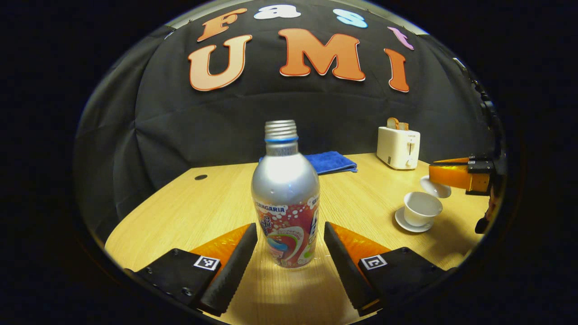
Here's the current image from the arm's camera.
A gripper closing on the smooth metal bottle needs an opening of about 5.2 cm.
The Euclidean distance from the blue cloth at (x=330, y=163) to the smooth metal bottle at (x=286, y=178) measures 40.7 cm.
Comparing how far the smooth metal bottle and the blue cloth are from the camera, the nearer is the smooth metal bottle.
